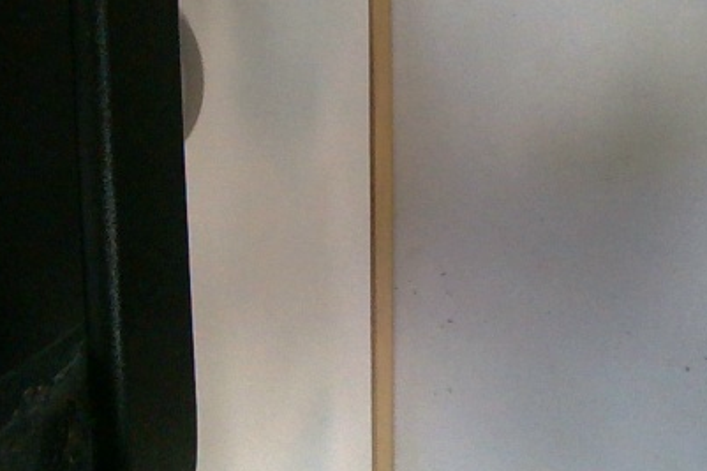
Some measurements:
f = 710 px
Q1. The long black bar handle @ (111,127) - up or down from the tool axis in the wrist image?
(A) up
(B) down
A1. A

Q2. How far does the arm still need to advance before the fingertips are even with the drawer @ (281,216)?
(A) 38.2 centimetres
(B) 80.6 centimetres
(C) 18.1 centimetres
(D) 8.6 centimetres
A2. D

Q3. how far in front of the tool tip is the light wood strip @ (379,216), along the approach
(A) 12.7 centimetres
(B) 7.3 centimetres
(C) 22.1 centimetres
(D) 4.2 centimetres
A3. A

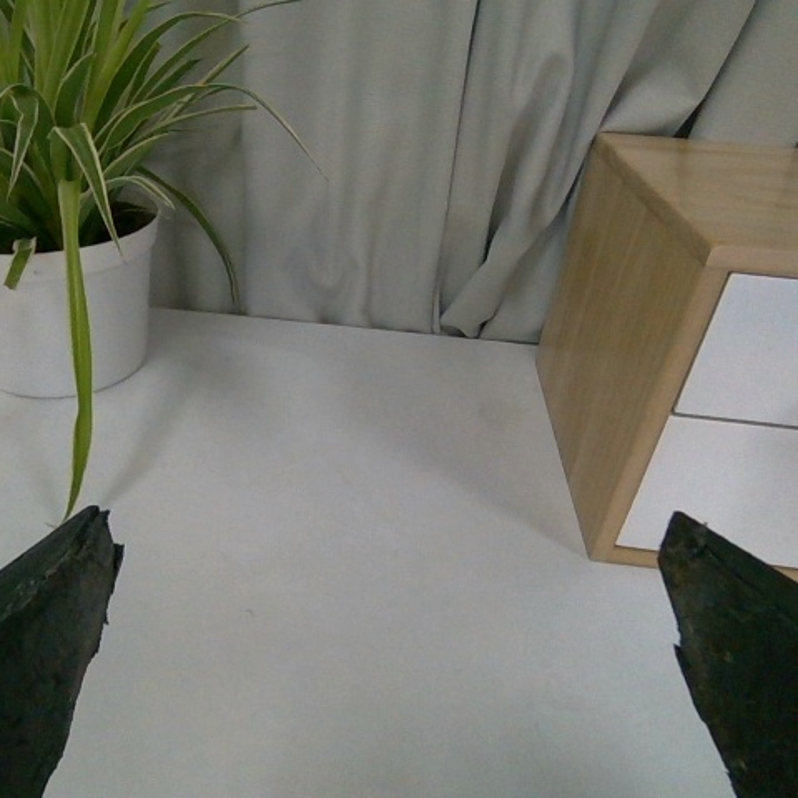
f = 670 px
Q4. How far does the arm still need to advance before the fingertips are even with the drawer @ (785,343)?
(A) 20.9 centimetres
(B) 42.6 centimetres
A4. A

